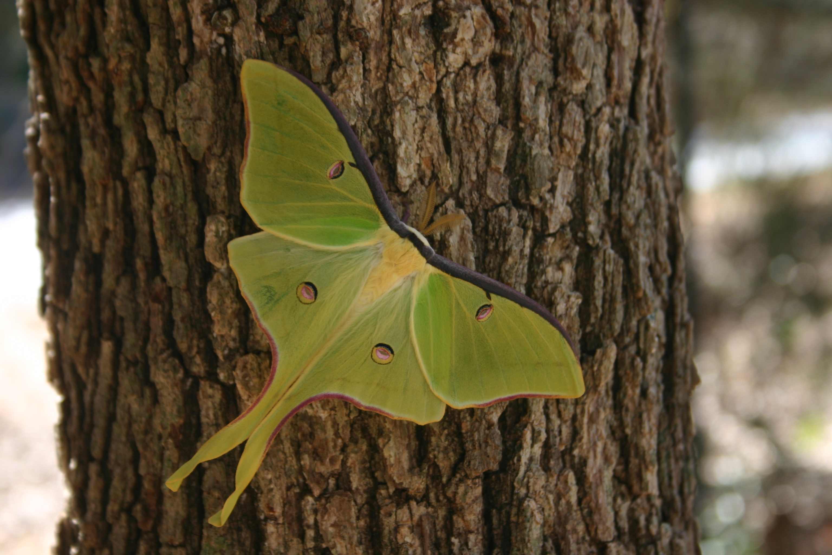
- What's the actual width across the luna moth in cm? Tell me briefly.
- 9.2 cm wide.
